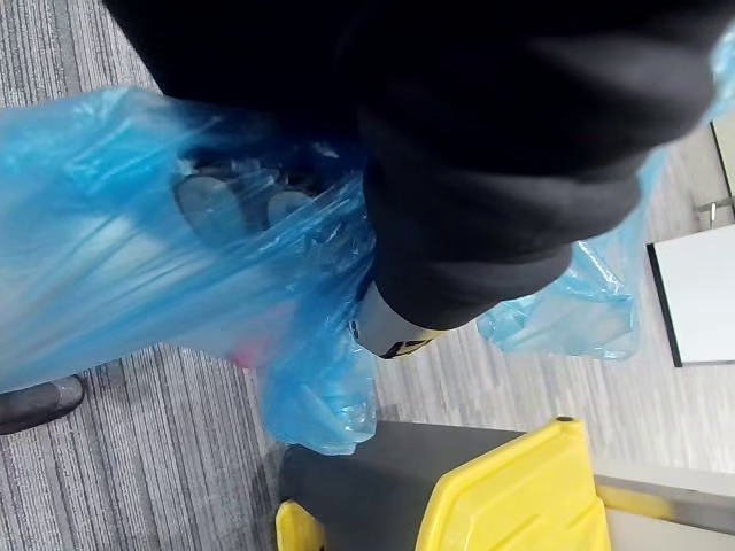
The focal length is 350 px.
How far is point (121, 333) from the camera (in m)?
0.121
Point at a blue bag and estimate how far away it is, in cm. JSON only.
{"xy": [162, 218], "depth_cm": 10.1}
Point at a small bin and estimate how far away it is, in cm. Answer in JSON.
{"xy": [445, 507], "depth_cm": 30.8}
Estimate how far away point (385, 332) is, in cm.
10.1
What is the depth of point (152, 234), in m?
0.103
